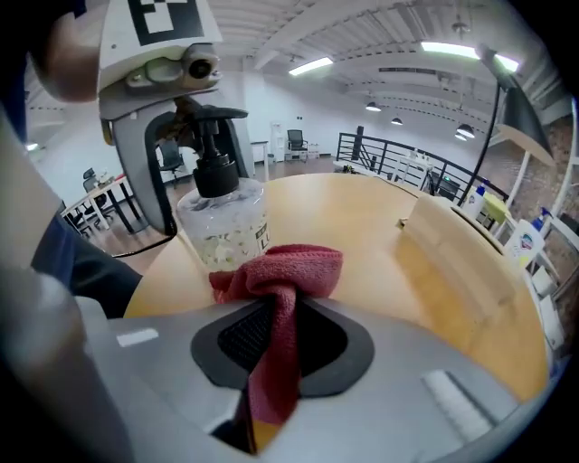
How do the crumpled red cloth @ <282, 269> and point <178, 175> compare, which is closer to the camera? Return JSON.
Answer:
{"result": "crumpled red cloth @ <282, 269>"}
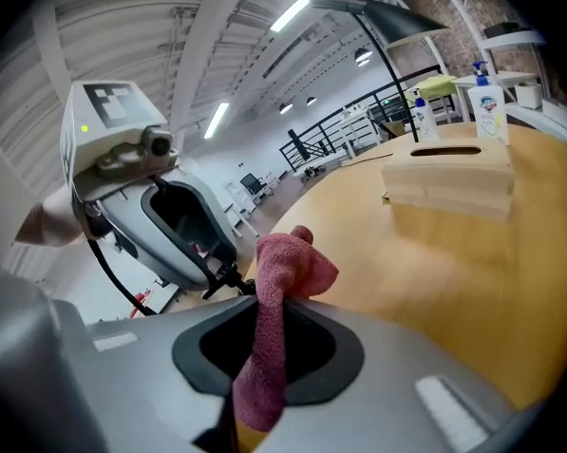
How do the pink cloth @ <290, 264> and point <218, 160> compare, which is closer to the camera? Return JSON.
Answer:
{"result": "pink cloth @ <290, 264>"}
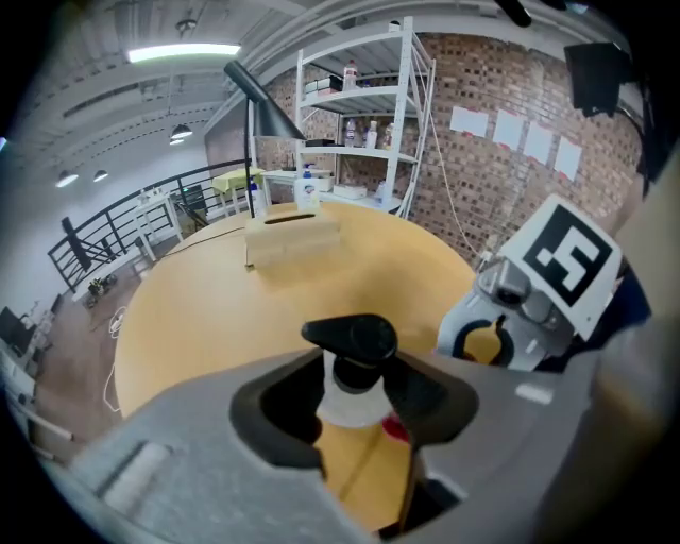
How do point <371, 301> and point <415, 152> compare, which is closer to the camera? Return JSON.
Answer:
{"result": "point <371, 301>"}
